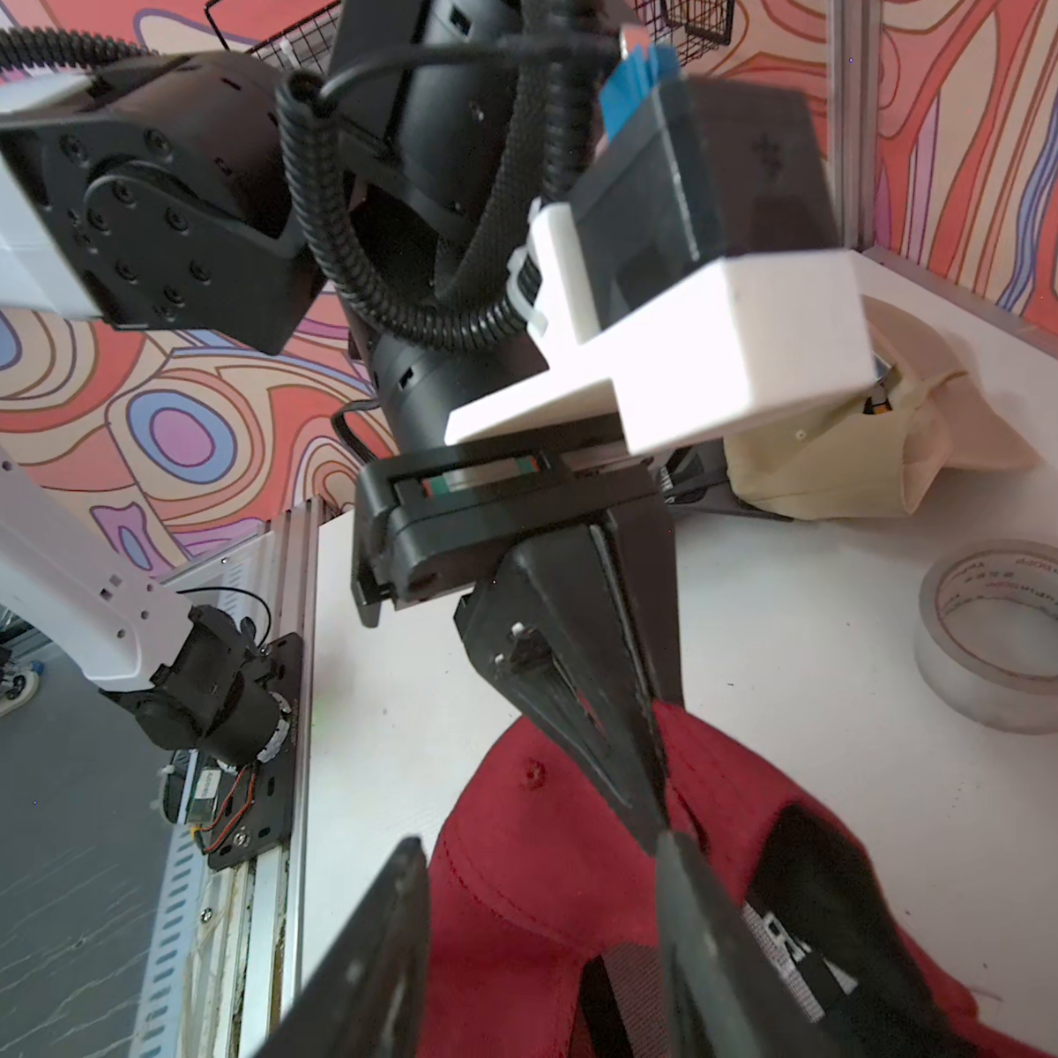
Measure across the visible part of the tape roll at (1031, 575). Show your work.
Actual size ≈ 10.8 cm
Edges: (983, 723), (1057, 549)
Apparent size = sqrt((1057 - 983)^2 + (723 - 549)^2) = 189 px
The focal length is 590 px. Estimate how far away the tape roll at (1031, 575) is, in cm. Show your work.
Distance = focal length * actual size / apparent size = 590 * 10.8 / 189 = 33.7 cm
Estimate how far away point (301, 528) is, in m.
0.73
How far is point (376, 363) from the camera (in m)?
0.19
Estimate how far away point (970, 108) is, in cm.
52.0
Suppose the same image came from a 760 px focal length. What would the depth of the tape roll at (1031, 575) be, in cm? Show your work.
Distance = focal length * actual size / apparent size = 760 * 10.8 / 189 = 43.4 cm
